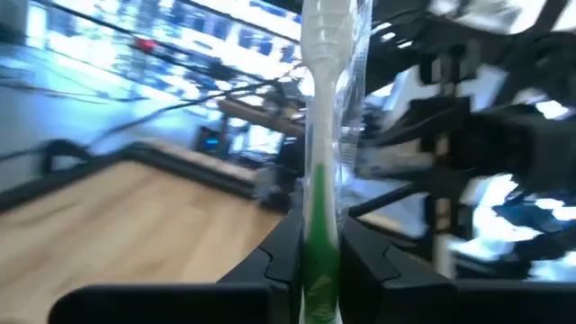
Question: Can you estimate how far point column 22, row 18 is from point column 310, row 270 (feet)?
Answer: 18.5 ft.

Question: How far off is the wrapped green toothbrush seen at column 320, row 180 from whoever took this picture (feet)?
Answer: 0.3 ft.

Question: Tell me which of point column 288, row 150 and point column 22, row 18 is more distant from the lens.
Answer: Point column 22, row 18.

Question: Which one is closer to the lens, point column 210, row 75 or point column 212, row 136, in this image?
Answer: Point column 212, row 136.

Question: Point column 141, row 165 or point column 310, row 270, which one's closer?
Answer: Point column 310, row 270.

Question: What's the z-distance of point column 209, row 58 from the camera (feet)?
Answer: 14.0 ft.

